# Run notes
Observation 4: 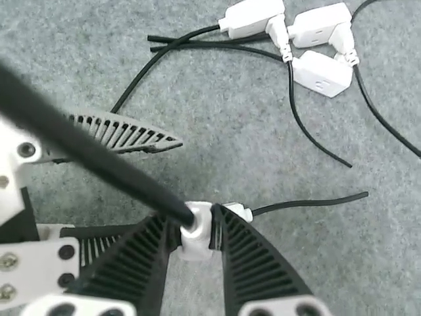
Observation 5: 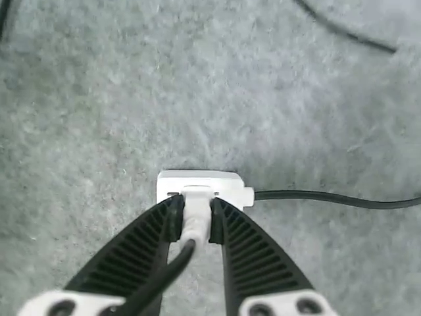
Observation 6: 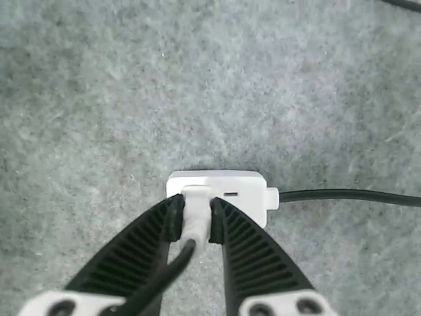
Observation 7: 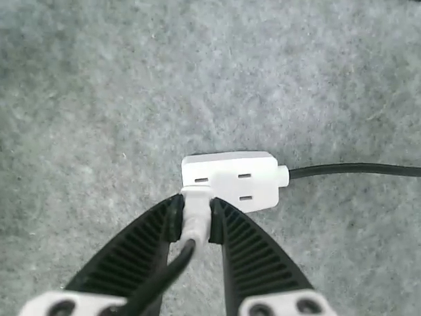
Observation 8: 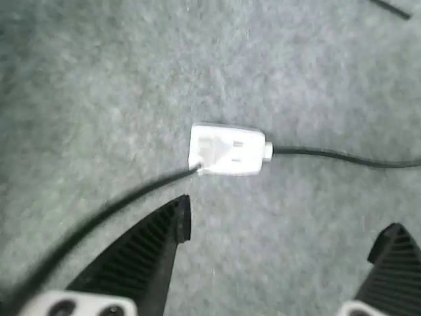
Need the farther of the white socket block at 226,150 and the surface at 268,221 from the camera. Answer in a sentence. In terms of distance to the camera, between the white socket block at 226,150 and the surface at 268,221 the larger belongs to the surface at 268,221.
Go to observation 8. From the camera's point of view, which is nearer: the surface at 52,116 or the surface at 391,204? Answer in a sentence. For the surface at 52,116 versus the surface at 391,204, closer to the camera is the surface at 52,116.
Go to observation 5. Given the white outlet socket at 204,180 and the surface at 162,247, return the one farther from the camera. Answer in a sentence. In terms of distance to the camera, between the white outlet socket at 204,180 and the surface at 162,247 the larger belongs to the white outlet socket at 204,180.
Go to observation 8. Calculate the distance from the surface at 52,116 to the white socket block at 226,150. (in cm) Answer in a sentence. The distance of the surface at 52,116 from the white socket block at 226,150 is about 11.9 centimetres.
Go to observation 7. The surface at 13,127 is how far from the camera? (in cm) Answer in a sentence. The estimated depth of the surface at 13,127 from the camera is 15.8 centimetres.
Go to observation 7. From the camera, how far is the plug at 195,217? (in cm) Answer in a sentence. The plug at 195,217 has a depth from the camera of 11.8 centimetres.
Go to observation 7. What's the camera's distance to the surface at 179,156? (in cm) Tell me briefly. The depth of the surface at 179,156 is 16.6 centimetres.
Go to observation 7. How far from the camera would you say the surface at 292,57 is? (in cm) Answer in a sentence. By my estimate, the surface at 292,57 is 16.0 centimetres from the camera.
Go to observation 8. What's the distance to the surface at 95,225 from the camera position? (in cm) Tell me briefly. The surface at 95,225 is at a depth of 22.7 centimetres.
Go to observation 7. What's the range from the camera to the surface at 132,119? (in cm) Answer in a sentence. The surface at 132,119 appears at a camera distance of 16.1 centimetres.
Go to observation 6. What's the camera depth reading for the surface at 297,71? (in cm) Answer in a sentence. Looking through the camera, the surface at 297,71 is about 15.2 centimetres away.
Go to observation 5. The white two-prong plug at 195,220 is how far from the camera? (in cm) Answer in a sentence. The depth of the white two-prong plug at 195,220 is 11.6 centimetres.
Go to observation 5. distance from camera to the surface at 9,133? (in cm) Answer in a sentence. The distance between the lens and the surface at 9,133 is 17.1 centimetres.
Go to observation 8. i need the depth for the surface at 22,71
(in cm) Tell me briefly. The surface at 22,71 sits 19.0 centimetres from the camera.
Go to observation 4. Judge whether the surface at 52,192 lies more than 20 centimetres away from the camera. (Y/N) Y
